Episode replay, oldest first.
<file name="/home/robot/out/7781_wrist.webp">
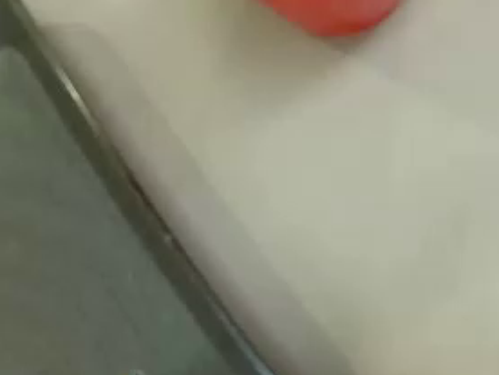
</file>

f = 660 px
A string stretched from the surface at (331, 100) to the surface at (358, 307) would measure 8.0 cm.
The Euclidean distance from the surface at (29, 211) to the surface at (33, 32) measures 6.7 cm.
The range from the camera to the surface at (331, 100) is 25.1 cm.
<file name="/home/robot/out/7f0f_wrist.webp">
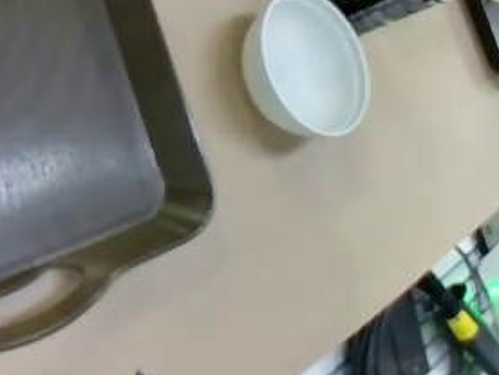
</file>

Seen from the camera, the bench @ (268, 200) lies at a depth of 49.6 cm.
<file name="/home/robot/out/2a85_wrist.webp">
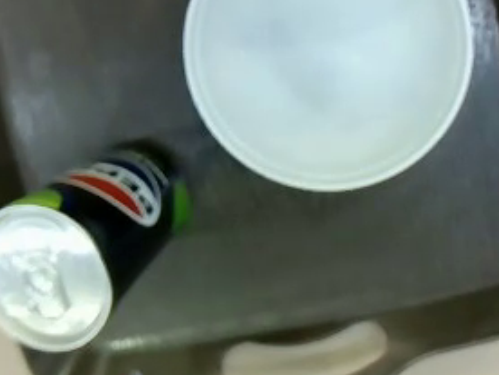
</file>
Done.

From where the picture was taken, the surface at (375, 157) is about 26.1 cm away.
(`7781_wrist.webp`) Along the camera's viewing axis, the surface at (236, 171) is 25.2 cm out.
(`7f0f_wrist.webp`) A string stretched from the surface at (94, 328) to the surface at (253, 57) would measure 21.7 cm.
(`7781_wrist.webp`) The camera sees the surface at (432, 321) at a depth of 23.8 cm.
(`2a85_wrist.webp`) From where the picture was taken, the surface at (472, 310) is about 31.8 cm away.
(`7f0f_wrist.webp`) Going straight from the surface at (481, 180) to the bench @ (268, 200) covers 34.1 cm.
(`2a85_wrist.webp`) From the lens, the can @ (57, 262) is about 21.0 cm away.
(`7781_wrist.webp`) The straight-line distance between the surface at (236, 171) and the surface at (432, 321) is 9.5 cm.
